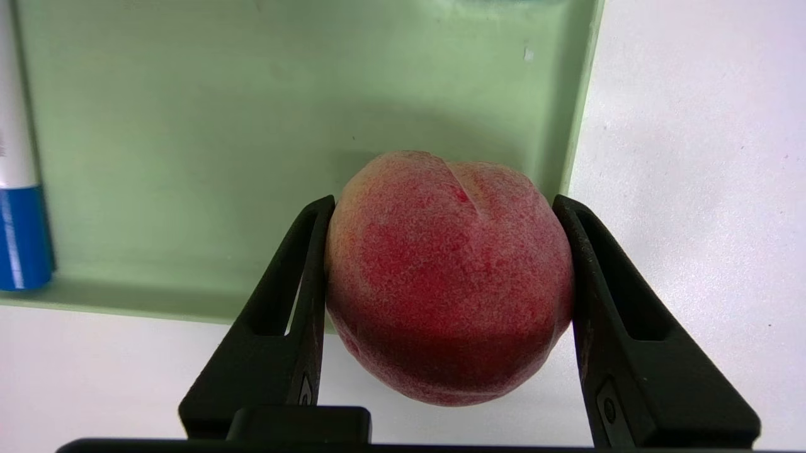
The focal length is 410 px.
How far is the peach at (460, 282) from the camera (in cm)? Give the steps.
Real size ≈ 6.3 cm
Edges: (326, 261), (572, 301)
Apparent size = √((572 − 326)² + (301 − 261)²) = 249 px
Distance from the camera = focal length × real size ÷ apparent size = 410 × 6.3 ÷ 249 = 10.4 cm
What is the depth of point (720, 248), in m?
0.154
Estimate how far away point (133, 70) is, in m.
0.141
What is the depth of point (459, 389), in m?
0.095
